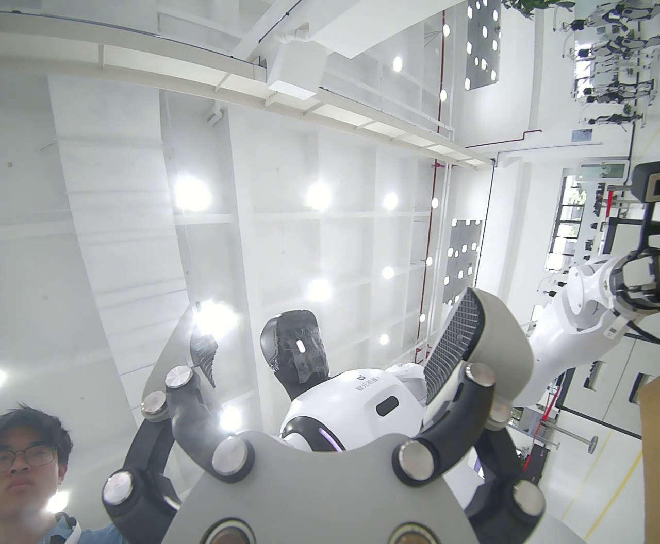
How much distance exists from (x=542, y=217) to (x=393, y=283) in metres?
3.20

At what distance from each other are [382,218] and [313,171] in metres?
1.80

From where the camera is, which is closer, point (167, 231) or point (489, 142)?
point (167, 231)

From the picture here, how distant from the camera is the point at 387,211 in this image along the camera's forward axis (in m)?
5.07

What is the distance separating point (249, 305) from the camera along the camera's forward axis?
11.709 feet

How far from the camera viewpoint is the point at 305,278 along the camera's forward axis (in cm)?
420.0

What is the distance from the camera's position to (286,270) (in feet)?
13.00

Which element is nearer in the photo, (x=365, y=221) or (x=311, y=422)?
(x=311, y=422)

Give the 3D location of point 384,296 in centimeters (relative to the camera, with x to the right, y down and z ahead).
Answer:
(133.8, 49.6, 542.8)

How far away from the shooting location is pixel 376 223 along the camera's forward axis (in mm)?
4956

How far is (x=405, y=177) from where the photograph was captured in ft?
17.10

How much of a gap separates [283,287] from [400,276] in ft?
9.58

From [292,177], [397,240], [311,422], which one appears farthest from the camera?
[397,240]

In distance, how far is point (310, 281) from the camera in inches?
167.54

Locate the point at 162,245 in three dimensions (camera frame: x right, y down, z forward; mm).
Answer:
(-1776, -324, 2716)

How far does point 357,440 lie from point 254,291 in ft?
10.82

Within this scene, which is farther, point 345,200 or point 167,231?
point 345,200

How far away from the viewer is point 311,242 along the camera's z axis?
13.635ft

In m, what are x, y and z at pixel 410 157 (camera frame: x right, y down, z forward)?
(1.863, -2.495, 5.192)

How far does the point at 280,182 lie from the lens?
366.7cm

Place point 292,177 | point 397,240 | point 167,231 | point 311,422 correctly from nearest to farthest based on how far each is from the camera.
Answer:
1. point 311,422
2. point 167,231
3. point 292,177
4. point 397,240

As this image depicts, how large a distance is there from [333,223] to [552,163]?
14.162 ft

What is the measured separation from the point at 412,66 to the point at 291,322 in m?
5.91
